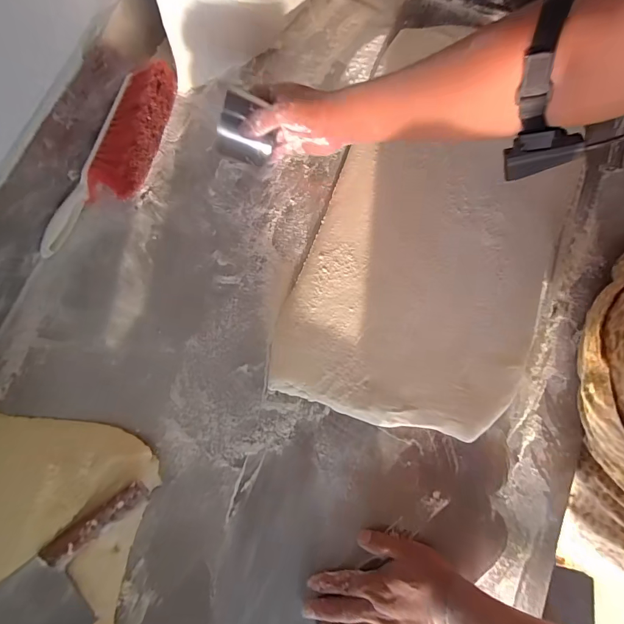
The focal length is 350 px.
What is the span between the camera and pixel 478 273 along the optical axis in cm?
48.8

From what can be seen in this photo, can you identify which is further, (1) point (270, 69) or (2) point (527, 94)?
(1) point (270, 69)

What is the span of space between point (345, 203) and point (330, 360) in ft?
0.747

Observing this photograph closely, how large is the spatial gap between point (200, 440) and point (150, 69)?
54.7 centimetres

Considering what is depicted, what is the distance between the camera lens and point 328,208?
510 mm

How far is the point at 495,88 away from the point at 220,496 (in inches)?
21.86

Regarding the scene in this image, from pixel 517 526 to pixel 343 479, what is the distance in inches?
8.93

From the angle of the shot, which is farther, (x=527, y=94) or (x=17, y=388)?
(x=17, y=388)

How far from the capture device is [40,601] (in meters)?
0.402

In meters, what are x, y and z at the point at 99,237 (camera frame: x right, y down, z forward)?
(-0.318, -0.111, 0.524)

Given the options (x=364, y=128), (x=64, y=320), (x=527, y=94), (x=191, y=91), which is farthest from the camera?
(x=191, y=91)

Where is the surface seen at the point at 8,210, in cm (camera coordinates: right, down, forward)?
(-39.9, -13.3, 46.1)

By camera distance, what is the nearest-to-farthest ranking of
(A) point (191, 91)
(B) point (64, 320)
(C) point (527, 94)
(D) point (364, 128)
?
(C) point (527, 94) < (D) point (364, 128) < (B) point (64, 320) < (A) point (191, 91)

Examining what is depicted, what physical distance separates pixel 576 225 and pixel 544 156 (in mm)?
234

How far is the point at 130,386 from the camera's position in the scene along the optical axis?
1.598ft

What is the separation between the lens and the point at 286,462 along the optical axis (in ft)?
1.501

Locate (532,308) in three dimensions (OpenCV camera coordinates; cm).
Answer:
(30.7, -0.5, 48.8)

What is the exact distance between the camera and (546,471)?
45.8cm

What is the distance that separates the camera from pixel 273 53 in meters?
0.594

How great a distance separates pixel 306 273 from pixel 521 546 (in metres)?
0.446

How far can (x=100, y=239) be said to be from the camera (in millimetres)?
523

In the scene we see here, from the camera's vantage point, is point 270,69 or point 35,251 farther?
point 270,69

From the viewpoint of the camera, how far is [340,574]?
42.0 cm
